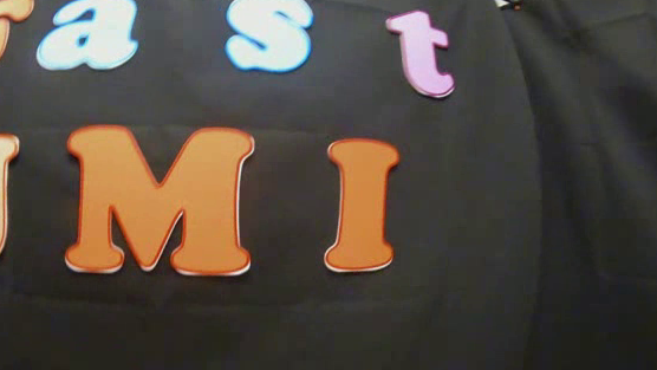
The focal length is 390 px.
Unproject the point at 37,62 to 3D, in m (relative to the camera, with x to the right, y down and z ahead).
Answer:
(-0.585, -0.324, 0.607)

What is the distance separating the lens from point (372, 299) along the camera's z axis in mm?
776

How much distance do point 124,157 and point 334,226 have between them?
17.10 inches

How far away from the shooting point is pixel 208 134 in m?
0.702

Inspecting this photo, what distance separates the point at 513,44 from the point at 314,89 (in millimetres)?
742

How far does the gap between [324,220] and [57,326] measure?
1.921 ft

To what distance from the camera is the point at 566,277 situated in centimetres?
87.0

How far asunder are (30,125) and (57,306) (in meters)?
0.419

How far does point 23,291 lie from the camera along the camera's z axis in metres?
0.543

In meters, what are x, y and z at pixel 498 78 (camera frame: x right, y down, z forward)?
(0.496, -0.353, 1.001)

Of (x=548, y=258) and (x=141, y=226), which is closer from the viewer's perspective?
(x=141, y=226)

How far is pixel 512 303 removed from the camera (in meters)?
0.904

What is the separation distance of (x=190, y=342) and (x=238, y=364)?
10.8 centimetres

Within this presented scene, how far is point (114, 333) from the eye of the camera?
1.945 feet

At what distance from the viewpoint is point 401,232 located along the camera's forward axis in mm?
817

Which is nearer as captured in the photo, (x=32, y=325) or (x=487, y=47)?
(x=32, y=325)

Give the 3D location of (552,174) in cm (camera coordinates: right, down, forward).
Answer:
(63.1, -5.2, 95.3)

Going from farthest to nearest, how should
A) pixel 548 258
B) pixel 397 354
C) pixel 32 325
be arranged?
1. pixel 548 258
2. pixel 397 354
3. pixel 32 325

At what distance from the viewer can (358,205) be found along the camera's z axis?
2.592ft

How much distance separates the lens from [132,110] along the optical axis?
2.179 feet

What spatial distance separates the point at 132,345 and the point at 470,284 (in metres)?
0.764

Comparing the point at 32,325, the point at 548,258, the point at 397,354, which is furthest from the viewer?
the point at 548,258
